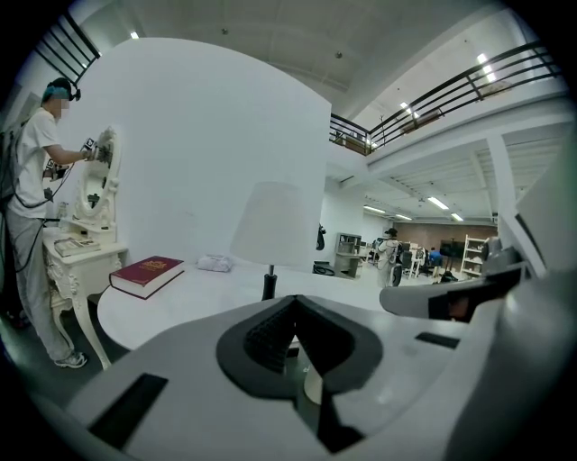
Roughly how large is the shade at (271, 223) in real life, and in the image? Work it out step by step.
True span ≈ 17.0 cm
Endpoints: (267, 263), (276, 182)
Span in the image = √((276 − 267)² + (263 − 182)²) = 81 px
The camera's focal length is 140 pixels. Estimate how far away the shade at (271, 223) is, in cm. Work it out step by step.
Depth = focal length × true span / span in the image = 140 × 17.0 / 81 = 29.4 cm
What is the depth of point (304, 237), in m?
0.304
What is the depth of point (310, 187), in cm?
81.7
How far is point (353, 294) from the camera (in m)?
0.568
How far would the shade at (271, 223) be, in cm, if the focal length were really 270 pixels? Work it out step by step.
Depth = focal length × true span / span in the image = 270 × 17.0 / 81 = 56.7 cm
